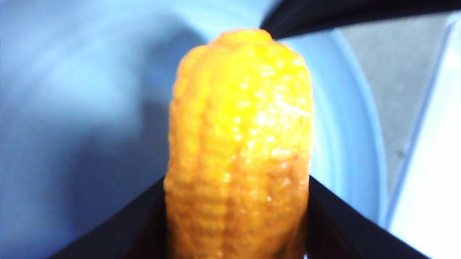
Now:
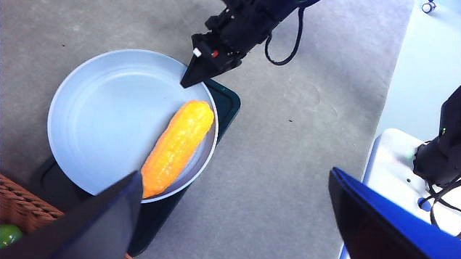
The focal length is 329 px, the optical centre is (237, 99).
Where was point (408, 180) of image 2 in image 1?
out of view
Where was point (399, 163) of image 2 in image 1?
out of view
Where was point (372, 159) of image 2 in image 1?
[441, 60]
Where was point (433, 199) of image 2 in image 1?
out of view
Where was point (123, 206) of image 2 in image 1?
on the gripper
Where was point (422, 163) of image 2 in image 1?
out of view
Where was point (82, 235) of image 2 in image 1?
on the gripper
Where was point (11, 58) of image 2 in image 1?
out of view
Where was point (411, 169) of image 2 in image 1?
out of view
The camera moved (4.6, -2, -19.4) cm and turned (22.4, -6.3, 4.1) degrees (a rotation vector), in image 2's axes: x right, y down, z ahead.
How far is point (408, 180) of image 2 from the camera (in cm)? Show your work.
Match in image 1: out of view, so can't triangulate
Depth ≈ 49.7 cm
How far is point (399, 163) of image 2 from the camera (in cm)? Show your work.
Match in image 1: out of view, so can't triangulate
Depth ≈ 51.2 cm
